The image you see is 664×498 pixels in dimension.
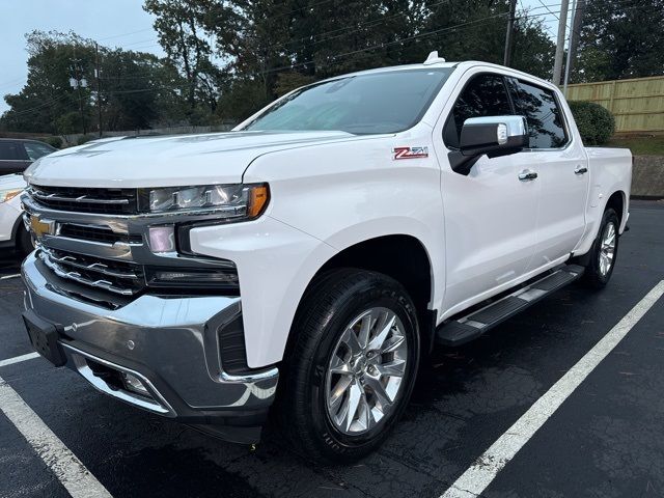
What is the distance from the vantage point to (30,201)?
2.62m

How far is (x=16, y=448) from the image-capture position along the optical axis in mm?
2693

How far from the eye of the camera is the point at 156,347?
1.84 metres

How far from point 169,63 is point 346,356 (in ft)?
219

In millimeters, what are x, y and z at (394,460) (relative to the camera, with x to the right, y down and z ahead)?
(305, 1026, 2523)

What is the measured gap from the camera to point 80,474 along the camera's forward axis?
246cm

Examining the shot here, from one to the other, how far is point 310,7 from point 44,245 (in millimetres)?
47182

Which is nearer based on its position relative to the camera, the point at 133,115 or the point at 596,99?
the point at 596,99

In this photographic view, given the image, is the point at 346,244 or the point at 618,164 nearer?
the point at 346,244

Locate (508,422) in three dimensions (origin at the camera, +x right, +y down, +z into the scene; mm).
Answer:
(965, 948, 2832)

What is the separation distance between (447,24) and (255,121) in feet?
143

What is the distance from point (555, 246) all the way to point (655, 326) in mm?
1181

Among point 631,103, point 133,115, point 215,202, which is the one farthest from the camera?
point 133,115

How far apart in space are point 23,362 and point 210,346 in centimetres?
278

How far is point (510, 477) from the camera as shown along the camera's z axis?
2.37m

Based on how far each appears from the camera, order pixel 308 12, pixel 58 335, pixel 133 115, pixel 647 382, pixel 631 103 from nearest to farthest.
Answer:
pixel 58 335 → pixel 647 382 → pixel 631 103 → pixel 308 12 → pixel 133 115

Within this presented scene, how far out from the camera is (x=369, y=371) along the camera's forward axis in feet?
8.20

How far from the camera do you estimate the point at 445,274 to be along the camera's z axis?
2.76 metres

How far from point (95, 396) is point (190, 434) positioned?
0.84 meters

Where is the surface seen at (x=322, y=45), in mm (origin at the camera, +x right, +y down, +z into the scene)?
(-838, -17326, 44125)

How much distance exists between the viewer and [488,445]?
103 inches

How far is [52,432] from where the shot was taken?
112 inches

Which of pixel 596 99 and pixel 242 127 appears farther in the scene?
pixel 596 99
